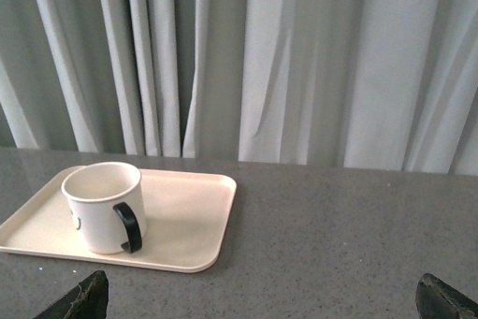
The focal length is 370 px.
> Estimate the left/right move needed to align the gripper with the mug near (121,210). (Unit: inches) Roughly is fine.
Left 5in.
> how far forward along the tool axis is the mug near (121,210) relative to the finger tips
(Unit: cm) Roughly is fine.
29cm.
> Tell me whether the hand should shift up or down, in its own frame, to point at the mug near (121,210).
Down.
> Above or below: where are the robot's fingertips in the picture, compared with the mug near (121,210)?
Below.
